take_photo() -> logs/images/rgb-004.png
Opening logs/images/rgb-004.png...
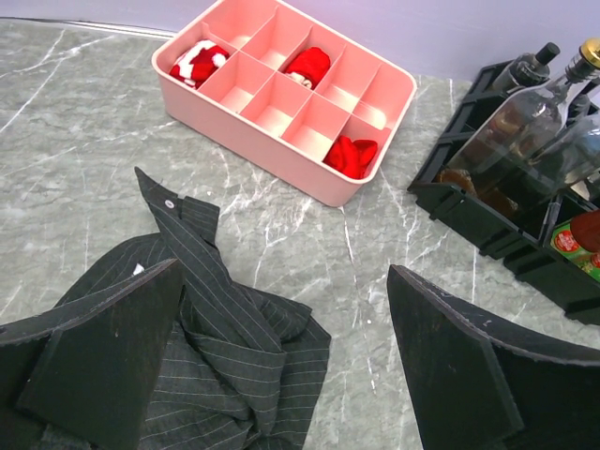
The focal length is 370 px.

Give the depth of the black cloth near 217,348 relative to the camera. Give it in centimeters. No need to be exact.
The black cloth near 217,348 sits about 30 centimetres away.
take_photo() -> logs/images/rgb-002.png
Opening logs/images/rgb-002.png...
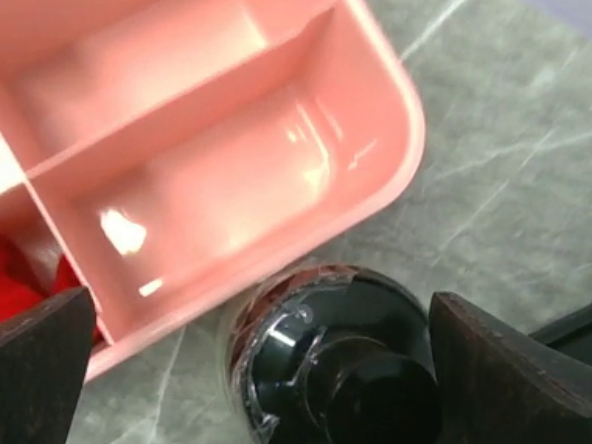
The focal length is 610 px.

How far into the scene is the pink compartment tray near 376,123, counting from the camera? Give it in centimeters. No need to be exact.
Estimated at 21 centimetres.
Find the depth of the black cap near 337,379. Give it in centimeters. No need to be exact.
I'd say 13 centimetres.
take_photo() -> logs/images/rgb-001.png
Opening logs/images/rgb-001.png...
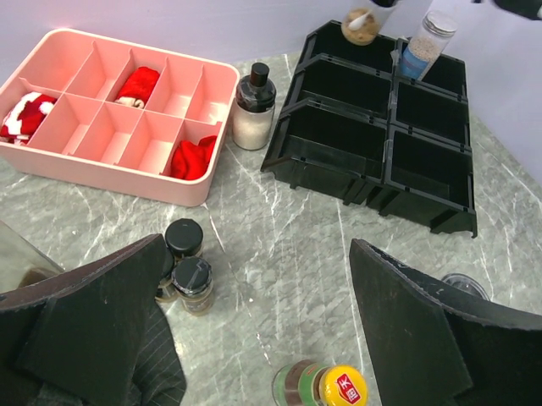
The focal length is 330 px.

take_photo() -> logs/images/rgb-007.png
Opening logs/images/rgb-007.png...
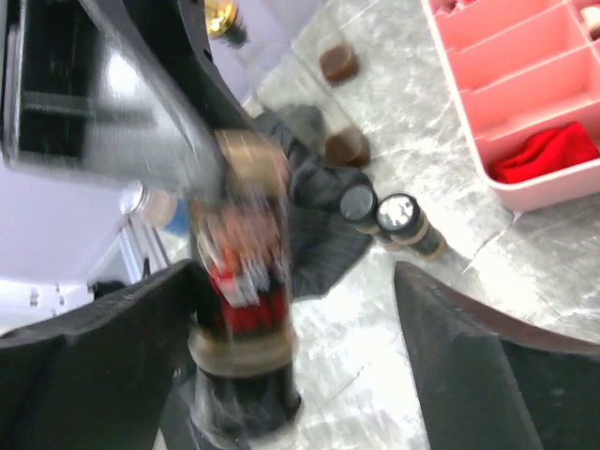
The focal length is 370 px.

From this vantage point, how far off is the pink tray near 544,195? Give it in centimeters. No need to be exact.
33 centimetres.
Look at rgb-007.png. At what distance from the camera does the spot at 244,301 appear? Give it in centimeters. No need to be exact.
It's about 12 centimetres away.
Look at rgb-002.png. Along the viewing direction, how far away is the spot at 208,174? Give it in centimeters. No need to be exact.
Approximately 26 centimetres.
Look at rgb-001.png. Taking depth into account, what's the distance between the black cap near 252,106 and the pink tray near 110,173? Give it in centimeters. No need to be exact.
Approximately 21 centimetres.
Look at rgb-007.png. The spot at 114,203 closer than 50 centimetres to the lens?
no
